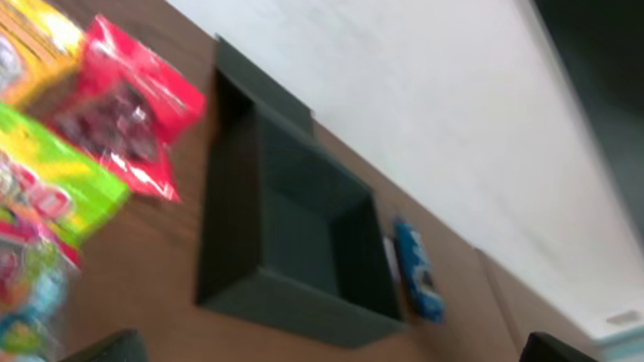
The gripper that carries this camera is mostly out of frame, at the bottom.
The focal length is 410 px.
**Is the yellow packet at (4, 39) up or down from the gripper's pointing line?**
up

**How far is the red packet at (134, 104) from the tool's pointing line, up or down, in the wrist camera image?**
up 6 millimeters

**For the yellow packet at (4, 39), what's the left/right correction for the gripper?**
left 220 millimeters

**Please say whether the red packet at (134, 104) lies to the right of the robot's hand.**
no

